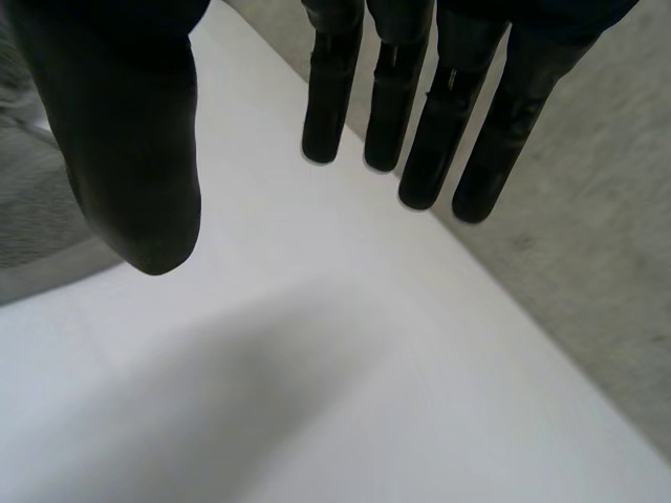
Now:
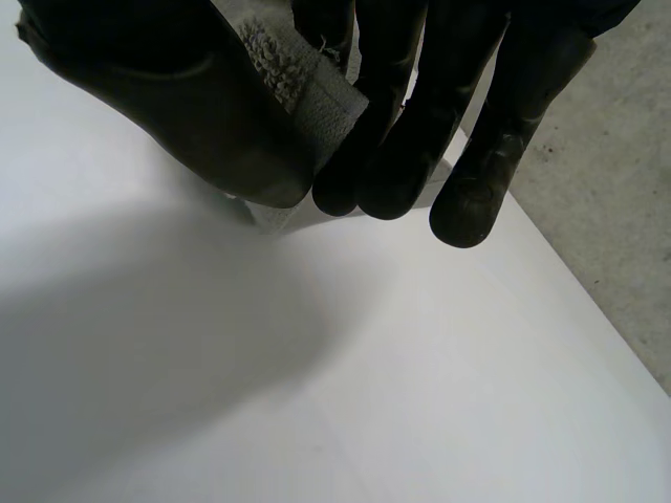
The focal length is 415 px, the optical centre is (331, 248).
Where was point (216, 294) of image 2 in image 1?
out of view
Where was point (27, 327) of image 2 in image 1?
out of view
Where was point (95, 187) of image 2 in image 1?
[68, 468]
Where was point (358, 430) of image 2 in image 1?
out of view
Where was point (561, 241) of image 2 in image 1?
[549, 324]
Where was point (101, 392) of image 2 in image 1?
out of view
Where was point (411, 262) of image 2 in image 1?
[372, 425]
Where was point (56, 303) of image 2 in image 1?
out of view
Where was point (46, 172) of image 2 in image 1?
[25, 470]
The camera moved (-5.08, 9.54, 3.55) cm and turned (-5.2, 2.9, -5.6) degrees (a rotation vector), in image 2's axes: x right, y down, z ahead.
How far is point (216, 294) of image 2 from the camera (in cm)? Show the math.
In image 1: out of view, so can't triangulate
Estimated depth: about 16.0 cm
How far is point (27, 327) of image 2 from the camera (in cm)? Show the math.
In image 1: out of view, so can't triangulate
Estimated depth: about 11.6 cm
